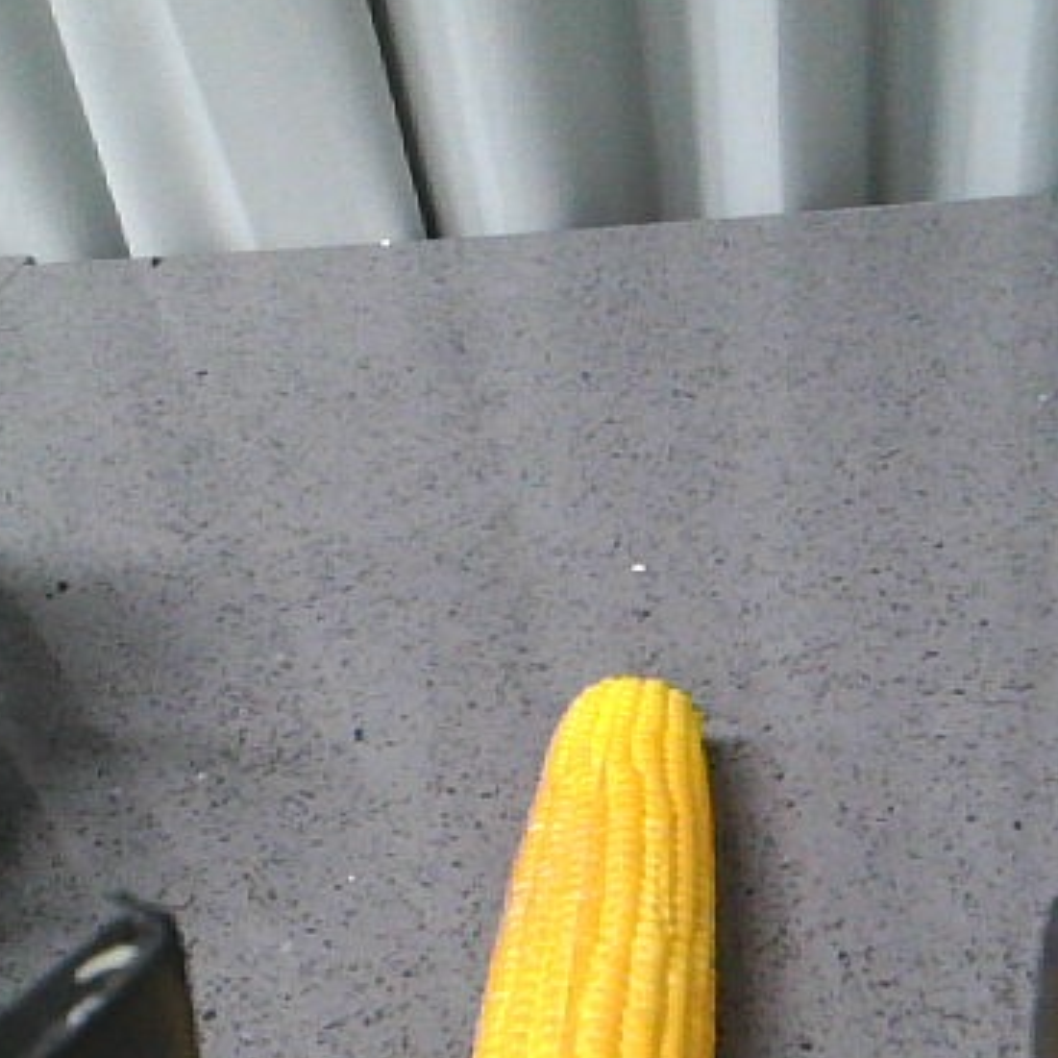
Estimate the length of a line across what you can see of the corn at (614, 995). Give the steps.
Actual span ≈ 4.9 cm
Edges: (492, 975), (714, 1012)
Apparent span = sqrt((714 - 492)^2 + (1012 - 975)^2) = 225 px
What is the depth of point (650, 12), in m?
0.640
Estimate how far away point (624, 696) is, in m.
0.372
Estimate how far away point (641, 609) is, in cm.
45.7
